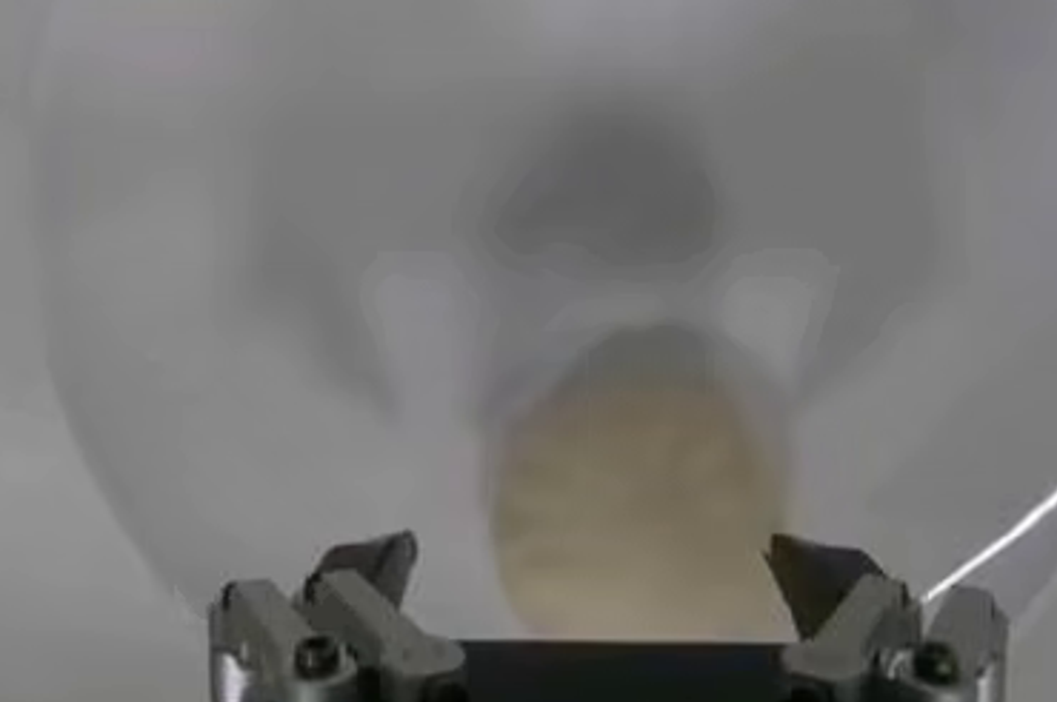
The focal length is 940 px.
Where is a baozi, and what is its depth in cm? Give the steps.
Position in the image: (632, 489)
Edge pixels: (492, 489), (778, 489)
Apparent span = 778 - 492 = 286 px
Physical span ~ 8.3 cm
Depth = focal length * physical span / apparent span = 940 * 8.3 / 286 = 27.3 cm
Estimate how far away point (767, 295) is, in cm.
27.3
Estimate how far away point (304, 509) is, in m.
0.265
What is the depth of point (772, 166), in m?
0.272
